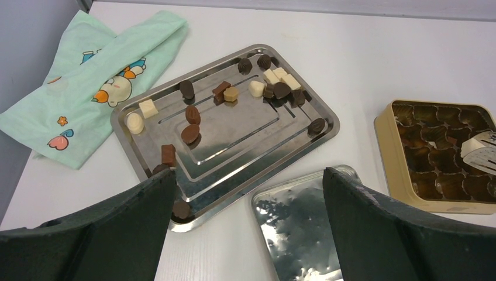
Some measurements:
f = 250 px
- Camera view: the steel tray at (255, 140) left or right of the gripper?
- Right.
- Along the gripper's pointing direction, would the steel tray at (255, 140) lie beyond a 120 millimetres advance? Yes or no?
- Yes.
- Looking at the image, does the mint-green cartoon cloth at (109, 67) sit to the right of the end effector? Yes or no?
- No.
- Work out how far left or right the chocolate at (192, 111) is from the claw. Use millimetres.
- Left 101 millimetres.
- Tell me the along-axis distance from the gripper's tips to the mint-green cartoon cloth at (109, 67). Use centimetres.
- 30.5 centimetres.
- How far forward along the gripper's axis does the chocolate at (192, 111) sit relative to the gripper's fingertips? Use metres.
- 0.243 metres.
